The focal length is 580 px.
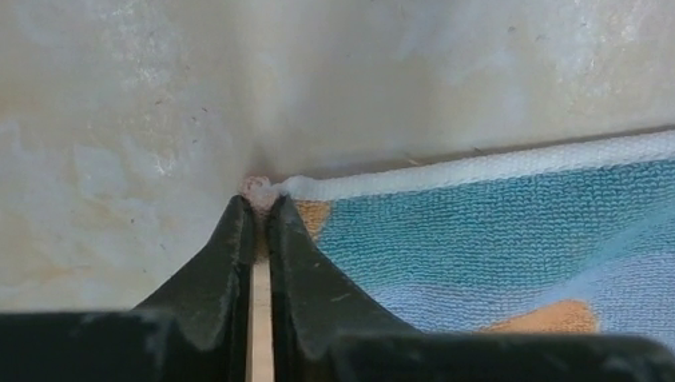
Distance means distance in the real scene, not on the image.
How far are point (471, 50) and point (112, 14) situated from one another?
0.259 feet

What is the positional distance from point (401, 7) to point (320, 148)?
0.04 metres

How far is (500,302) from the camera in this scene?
16.8cm

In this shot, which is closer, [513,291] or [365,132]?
[365,132]

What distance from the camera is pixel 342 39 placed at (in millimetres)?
125

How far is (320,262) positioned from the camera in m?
0.10

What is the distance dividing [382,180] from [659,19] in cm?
6.7

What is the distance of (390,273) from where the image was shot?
6.39 inches

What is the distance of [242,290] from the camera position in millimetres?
88

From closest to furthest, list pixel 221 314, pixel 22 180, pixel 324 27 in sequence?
pixel 221 314 → pixel 324 27 → pixel 22 180

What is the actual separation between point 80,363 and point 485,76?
115 millimetres

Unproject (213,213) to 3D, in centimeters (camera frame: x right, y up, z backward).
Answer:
(-3.3, -0.6, -15.1)

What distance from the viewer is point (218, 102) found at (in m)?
0.13

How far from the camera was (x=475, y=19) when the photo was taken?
0.402 feet

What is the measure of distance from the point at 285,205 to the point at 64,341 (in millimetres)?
108

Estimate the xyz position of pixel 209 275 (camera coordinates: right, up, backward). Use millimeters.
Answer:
(-21, -14, -93)

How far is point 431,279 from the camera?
0.16 metres

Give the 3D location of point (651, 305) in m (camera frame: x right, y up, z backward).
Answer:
(0.082, -0.030, -0.167)

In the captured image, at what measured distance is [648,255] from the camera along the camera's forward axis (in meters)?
0.16

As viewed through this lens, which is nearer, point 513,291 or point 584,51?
point 584,51

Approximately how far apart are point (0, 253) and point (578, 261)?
0.524 feet

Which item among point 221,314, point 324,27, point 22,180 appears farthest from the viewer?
point 22,180

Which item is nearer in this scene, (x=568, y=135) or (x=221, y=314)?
(x=221, y=314)
